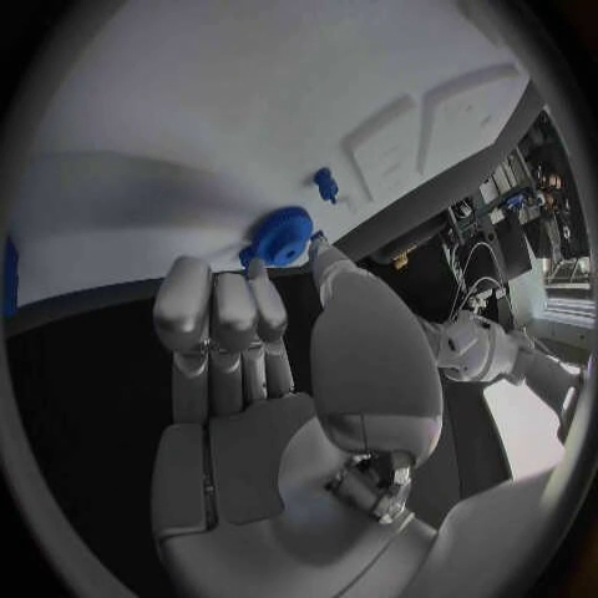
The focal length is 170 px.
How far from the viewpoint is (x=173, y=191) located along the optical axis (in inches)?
2.71

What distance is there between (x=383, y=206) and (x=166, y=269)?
0.27 metres

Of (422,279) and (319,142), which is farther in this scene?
(422,279)

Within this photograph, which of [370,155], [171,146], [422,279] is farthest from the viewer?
[422,279]

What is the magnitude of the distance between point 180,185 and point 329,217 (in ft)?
0.51

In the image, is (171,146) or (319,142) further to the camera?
(319,142)

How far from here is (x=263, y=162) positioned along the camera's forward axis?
0.08 metres

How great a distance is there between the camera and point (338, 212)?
7.10 inches

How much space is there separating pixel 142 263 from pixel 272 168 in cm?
11.4

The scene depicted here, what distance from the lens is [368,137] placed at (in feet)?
0.27

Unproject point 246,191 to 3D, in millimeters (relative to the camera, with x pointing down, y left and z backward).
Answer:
(-56, 31, -97)

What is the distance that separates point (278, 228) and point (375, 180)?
3.82 inches

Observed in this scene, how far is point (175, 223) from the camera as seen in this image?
3.49 inches

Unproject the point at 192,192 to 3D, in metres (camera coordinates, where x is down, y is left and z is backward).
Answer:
(-0.048, 0.056, -0.077)

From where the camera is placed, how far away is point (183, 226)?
3.75 inches

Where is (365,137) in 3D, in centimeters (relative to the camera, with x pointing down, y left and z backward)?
(-8.3, -4.6, -8.3)

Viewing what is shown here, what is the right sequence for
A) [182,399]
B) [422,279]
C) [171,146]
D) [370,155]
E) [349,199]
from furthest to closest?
[422,279], [349,199], [370,155], [182,399], [171,146]

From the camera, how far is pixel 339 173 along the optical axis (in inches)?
4.60

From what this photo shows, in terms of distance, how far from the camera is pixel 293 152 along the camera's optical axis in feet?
0.28

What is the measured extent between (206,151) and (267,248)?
90 millimetres

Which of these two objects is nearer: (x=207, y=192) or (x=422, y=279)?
(x=207, y=192)

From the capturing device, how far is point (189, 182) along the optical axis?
0.07m

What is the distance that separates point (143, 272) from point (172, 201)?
0.07 meters
